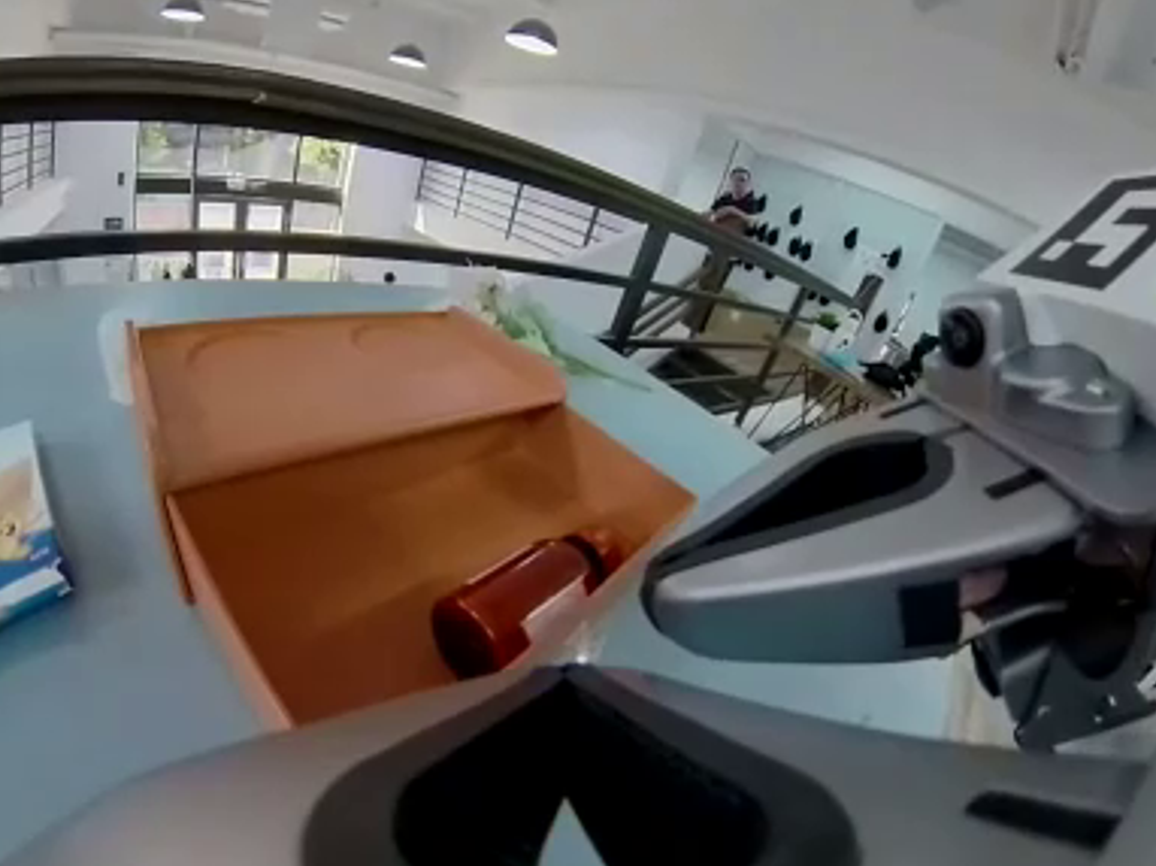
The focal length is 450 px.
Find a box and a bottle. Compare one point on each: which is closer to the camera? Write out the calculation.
Box: pixel (373, 513), depth ≈ 24.2 cm
Bottle: pixel (518, 604), depth ≈ 17.5 cm
Comparison: 17.5 < 24.2
Answer: bottle
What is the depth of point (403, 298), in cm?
61.0
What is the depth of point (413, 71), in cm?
453.4
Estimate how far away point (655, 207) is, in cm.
103.2
